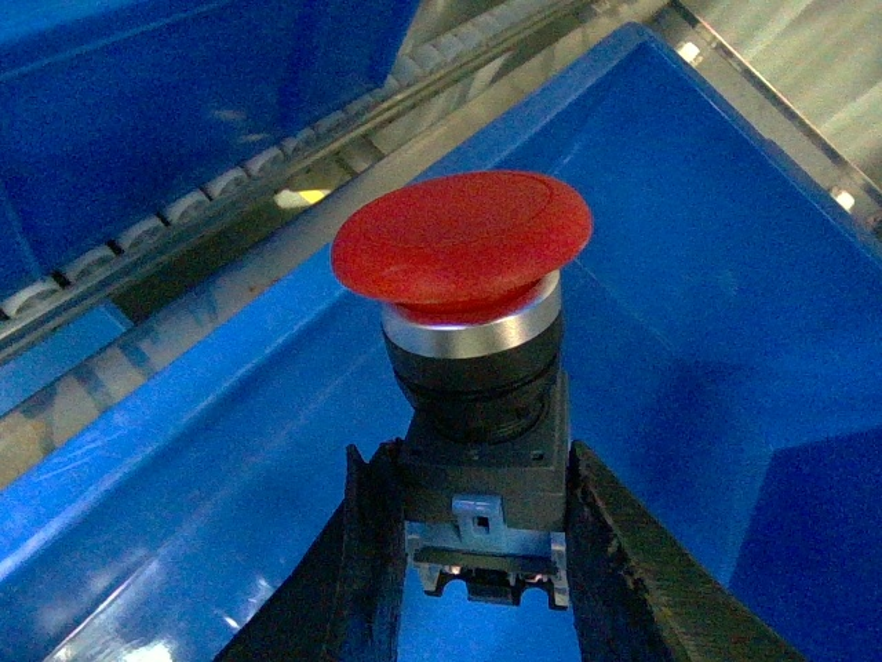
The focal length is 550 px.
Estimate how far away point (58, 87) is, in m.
0.21
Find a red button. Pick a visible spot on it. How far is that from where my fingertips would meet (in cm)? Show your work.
Where the fingertips would meet: at (484, 461), depth: about 10.0 cm
Red button: at (458, 247), depth: about 7.6 cm
Ahead = object depth - fingertip depth = 7.6 - 10.0 = -2.4 cm
Right of the fingertips: about -0.6 cm
Down from the fingertips: about -3.5 cm
Distance = sqrt(ahead^2 + right^2 + down^2) = sqrt((-2.4)^2 + (-0.6)^2 + (-3.5)^2) = 4.3 cm
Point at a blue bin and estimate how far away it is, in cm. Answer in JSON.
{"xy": [714, 406], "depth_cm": 47.7}
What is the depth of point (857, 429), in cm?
42.4
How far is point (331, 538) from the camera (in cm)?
7.4
